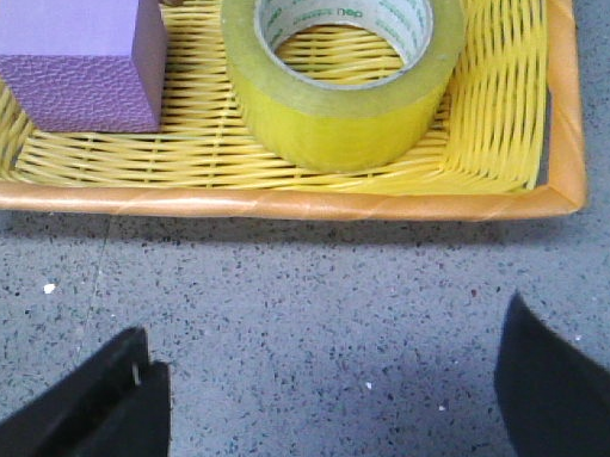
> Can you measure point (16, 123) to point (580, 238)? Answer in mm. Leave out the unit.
280
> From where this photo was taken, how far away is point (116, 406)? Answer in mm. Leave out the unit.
95
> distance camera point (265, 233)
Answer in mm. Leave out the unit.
287
